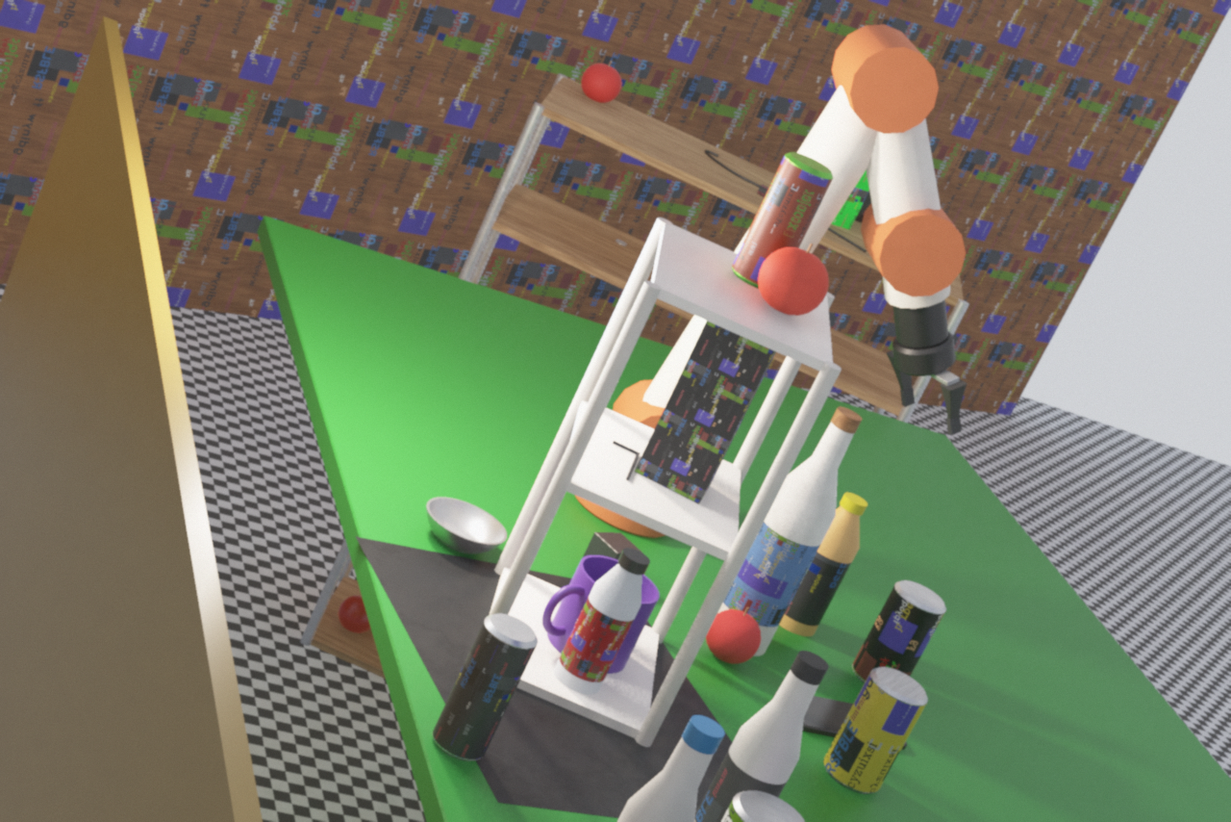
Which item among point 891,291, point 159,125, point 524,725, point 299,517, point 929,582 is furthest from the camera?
point 159,125

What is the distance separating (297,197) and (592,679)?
3.147 m

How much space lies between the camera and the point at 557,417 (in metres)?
2.959

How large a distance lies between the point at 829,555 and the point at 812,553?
0.116 meters

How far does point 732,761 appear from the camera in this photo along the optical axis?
6.606 feet

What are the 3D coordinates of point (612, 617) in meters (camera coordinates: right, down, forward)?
(-0.003, 0.206, 2.214)

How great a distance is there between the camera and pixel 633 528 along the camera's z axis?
106.19 inches

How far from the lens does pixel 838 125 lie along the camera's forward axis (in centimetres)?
256.2

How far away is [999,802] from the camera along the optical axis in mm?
2462

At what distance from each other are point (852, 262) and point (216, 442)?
2501mm

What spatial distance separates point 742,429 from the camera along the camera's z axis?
3.239 metres

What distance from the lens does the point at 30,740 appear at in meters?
2.115

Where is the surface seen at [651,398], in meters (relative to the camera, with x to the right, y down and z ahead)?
(0.044, -0.015, 2.688)

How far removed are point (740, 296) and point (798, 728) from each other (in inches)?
17.03

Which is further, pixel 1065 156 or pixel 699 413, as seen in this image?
pixel 1065 156

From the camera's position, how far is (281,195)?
5.174 m
